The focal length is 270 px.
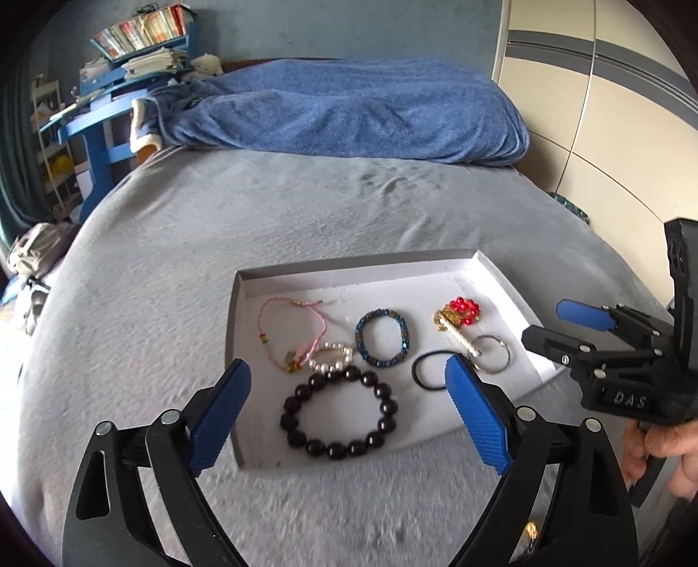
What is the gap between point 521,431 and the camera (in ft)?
0.20

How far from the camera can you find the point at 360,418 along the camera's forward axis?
0.629ft

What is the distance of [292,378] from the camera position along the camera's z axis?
21.3cm

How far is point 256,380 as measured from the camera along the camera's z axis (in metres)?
0.21

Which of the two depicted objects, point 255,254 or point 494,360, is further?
point 255,254

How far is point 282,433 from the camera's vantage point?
17.6 cm

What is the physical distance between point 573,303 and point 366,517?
0.23m

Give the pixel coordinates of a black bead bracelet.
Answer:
(339,412)

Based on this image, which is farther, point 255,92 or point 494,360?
point 255,92

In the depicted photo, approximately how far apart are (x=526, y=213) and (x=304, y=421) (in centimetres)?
66.4

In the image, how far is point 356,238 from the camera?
1.235 feet

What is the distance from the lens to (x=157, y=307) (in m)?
0.25

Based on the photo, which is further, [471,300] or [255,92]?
[255,92]

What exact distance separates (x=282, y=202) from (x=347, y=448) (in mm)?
391

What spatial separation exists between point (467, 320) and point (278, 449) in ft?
0.72

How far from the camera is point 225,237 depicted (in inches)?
13.84

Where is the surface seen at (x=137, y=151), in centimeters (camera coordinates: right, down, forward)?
(-67.6, -43.5, 57.1)

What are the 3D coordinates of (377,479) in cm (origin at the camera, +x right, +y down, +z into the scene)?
(2.0, 13.8, 15.7)
